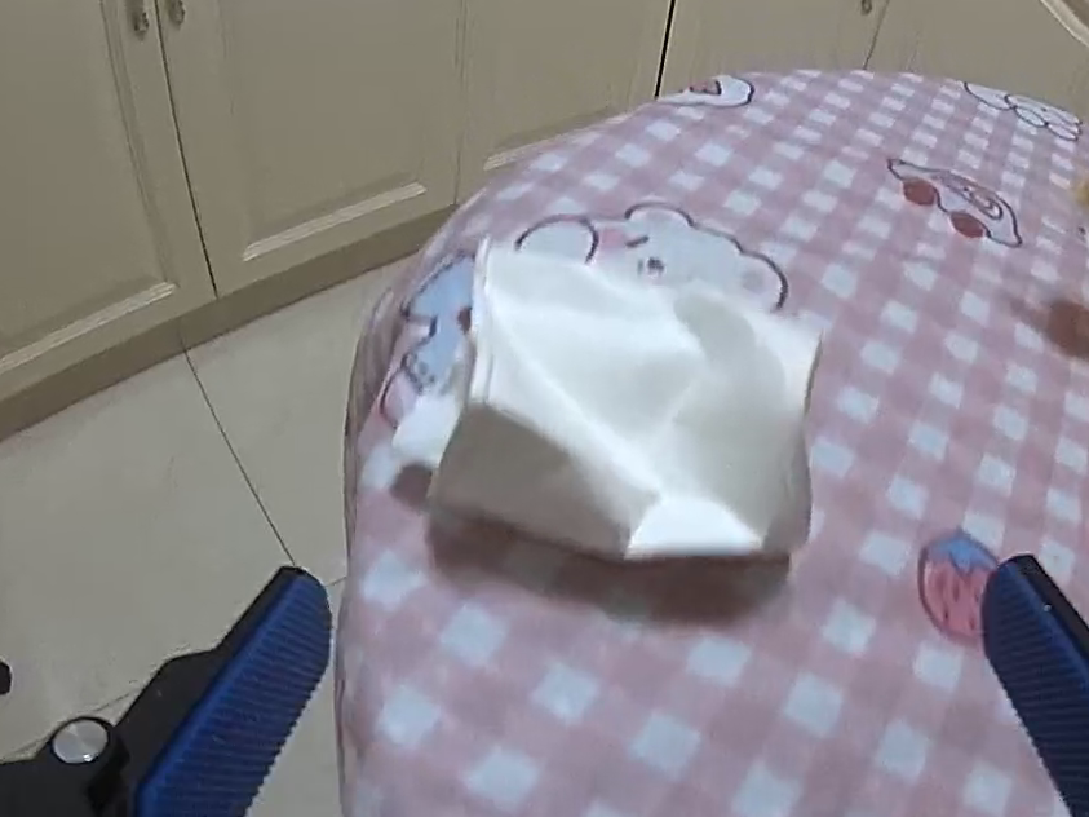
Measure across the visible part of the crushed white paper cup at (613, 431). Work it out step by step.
Real size: about 6.6 cm
Endpoints: (580, 552), (655, 279)
Size in the image = sqrt((655 - 580)^2 + (552 - 279)^2) = 283 px
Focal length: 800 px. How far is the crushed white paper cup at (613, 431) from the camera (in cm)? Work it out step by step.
Depth = focal length * real size / size in the image = 800 * 6.6 / 283 = 18.7 cm
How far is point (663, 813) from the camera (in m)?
0.140
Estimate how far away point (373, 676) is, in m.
0.154
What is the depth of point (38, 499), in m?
0.857
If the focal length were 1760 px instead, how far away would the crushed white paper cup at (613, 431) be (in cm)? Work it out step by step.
Depth = focal length * real size / size in the image = 1760 * 6.6 / 283 = 41.0 cm
